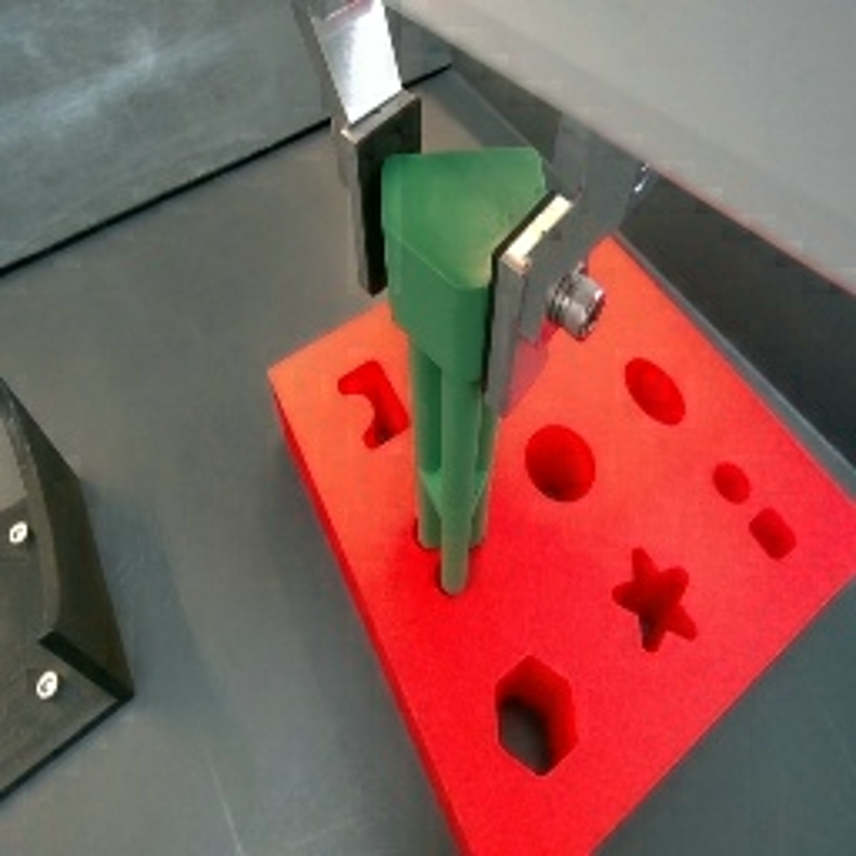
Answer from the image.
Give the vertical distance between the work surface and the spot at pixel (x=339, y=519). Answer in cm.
4.9 cm
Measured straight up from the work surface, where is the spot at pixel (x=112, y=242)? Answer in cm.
0.0 cm
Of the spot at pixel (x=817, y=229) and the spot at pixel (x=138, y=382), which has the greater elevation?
the spot at pixel (x=817, y=229)
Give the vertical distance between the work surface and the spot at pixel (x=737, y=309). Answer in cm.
1.9 cm
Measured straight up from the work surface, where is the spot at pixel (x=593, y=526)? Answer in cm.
4.9 cm
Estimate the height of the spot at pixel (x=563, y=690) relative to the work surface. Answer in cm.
4.2 cm
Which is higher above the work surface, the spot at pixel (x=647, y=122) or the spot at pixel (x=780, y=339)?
the spot at pixel (x=647, y=122)
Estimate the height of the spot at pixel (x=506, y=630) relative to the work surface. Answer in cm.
4.9 cm
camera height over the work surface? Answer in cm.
27.4 cm
